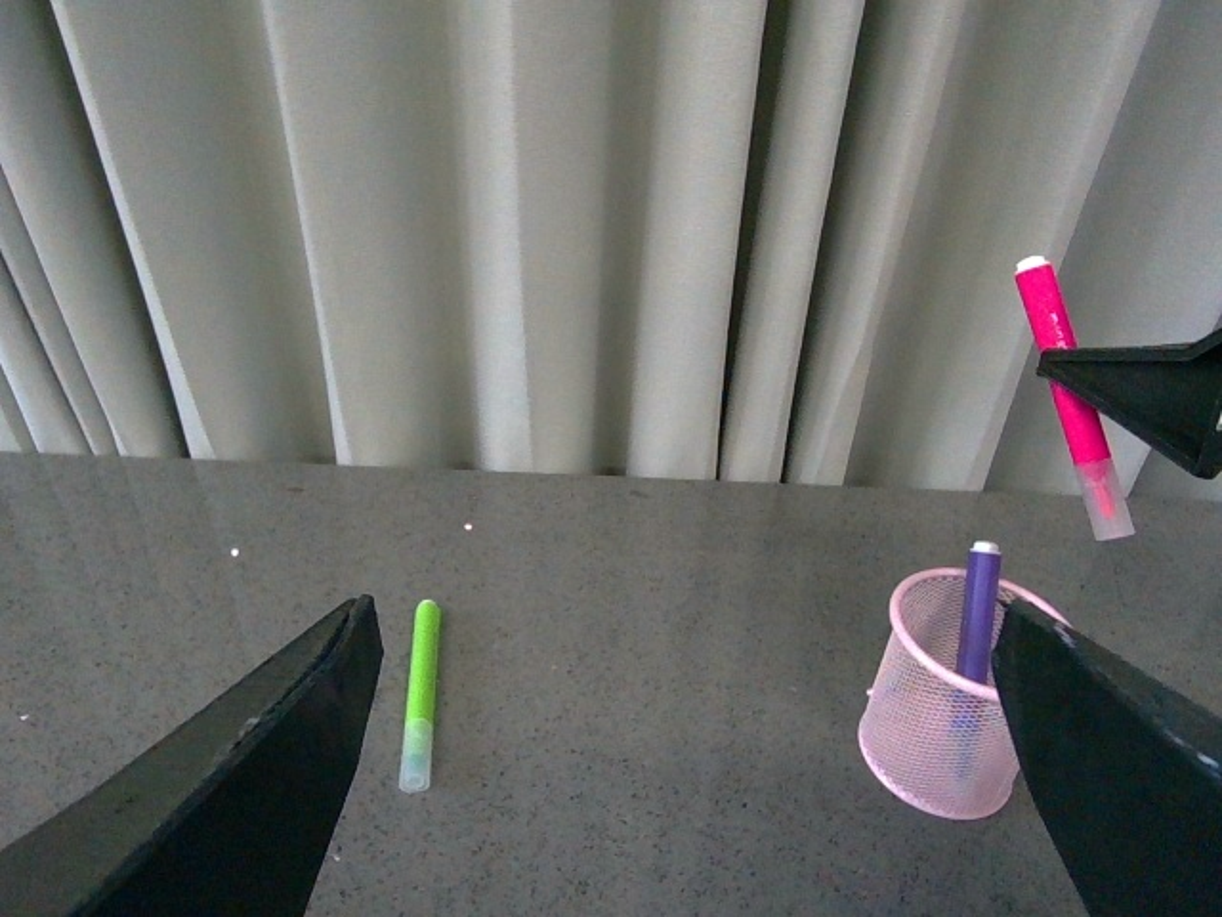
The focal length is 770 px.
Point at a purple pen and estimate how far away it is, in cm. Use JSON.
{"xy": [980, 608], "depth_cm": 38.5}
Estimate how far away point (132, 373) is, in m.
0.611
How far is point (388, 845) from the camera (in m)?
0.363
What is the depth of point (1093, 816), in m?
0.081
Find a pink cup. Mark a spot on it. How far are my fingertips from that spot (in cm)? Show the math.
Where the fingertips would meet: pixel (677, 630), depth: about 10.2 cm
Pink cup: pixel (942, 698), depth: about 35.3 cm
Forward = object depth - fingertip depth = 35.3 - 10.2 = 25.1 cm
Right of the fingertips: about 14.6 cm
Down from the fingertips: about 8.5 cm
Distance = sqrt(forward^2 + right^2 + down^2) = sqrt(25.1^2 + 14.6^2 + 8.5^2) = 30.3 cm
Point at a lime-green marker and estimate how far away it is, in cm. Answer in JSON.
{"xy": [419, 690], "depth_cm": 43.1}
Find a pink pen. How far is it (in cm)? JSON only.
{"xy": [1068, 400], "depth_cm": 30.1}
